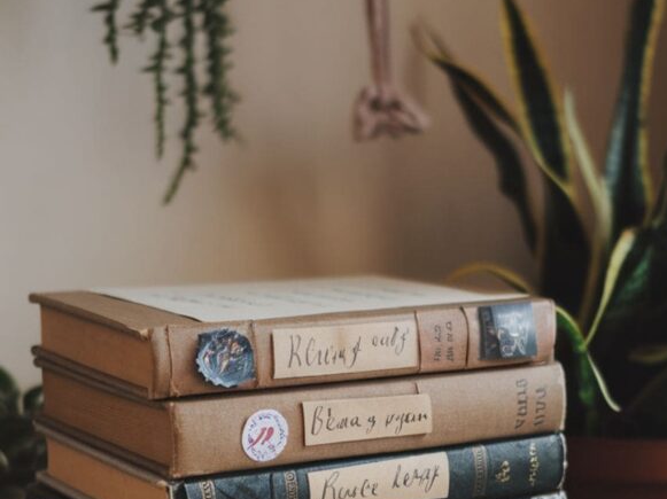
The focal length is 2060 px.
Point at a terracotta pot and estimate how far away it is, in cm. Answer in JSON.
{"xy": [646, 496], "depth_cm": 123.2}
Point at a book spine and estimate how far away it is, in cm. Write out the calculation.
Location: (357, 347)
Opposite edges: (156, 365), (555, 329)
Span in pixels = √((555 − 156)² + (365 − 329)²) = 401 px
True span ≈ 18.8 cm
Depth = focal length × true span ÷ span in pixels = 2060 × 18.8 ÷ 401 = 96.6 cm
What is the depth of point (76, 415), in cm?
100.6
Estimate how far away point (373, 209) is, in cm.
134.8
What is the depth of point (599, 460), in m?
1.23
